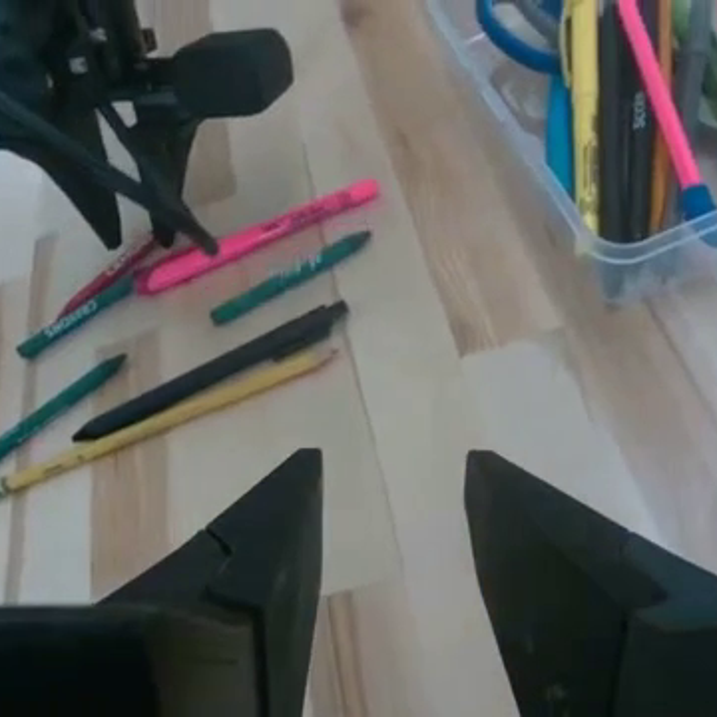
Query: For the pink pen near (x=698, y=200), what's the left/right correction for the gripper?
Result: Right: 5.0 inches.
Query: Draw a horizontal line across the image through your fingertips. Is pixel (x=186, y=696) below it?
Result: Yes.
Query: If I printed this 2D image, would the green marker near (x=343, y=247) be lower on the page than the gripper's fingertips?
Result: No.
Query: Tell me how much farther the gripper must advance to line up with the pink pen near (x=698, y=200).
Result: About 6.2 inches.
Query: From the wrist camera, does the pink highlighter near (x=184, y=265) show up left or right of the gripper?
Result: Left.
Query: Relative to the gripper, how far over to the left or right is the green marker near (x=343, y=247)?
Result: Left: 0.3 inches.
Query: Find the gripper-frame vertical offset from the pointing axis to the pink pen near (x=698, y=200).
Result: Up: 1.1 inches.
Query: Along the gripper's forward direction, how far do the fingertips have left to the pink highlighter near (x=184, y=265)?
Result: About 9.5 inches.
